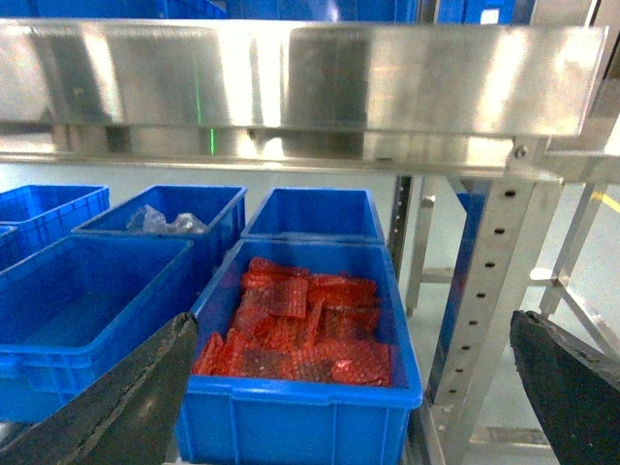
Q: Tell me the distance between pixel (557, 118) and pixel (499, 273). Give it in centimetres. Number only.
A: 27.5
Q: What depth would a depth sensor at the camera report for pixel (321, 300) (centimetres)? Number only.
A: 79.8
Q: Estimate the true distance between pixel (321, 300) and pixel (187, 324). Give it in centimetres. Number only.
A: 71.5
Q: How far is pixel (70, 251) away from pixel (311, 387) (centimetres)? Number only.
A: 75.9
Q: Please report the distance between the lens and pixel (499, 273). Give it in centimetres. Number only.
A: 50.9
Q: Between pixel (557, 118) and pixel (187, 324), which is at greater depth?
A: pixel (557, 118)
Q: Can you tell if pixel (70, 251) is closer to the camera than pixel (123, 208)? Write 1 for yes and 0 for no.
A: 1
